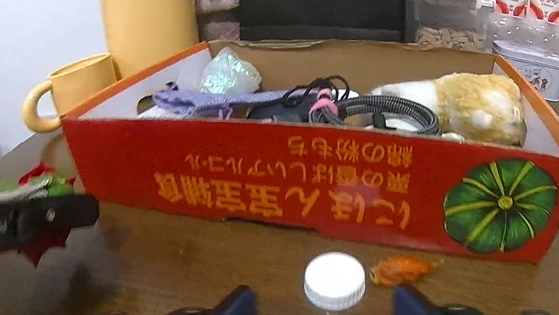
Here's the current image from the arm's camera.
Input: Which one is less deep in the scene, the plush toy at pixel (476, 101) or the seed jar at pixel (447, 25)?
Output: The plush toy is closest.
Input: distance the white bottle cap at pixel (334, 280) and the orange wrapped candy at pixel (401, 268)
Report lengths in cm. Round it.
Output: My estimate is 3 cm.
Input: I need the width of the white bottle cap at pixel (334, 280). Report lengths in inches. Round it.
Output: That'd be about 1 in.
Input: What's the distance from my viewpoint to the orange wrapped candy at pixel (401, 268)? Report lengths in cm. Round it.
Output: About 17 cm from the camera.
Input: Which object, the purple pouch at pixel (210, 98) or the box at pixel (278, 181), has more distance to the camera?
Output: That's the purple pouch.
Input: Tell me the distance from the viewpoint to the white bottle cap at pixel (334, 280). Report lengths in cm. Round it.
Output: Somewhere near 17 cm.
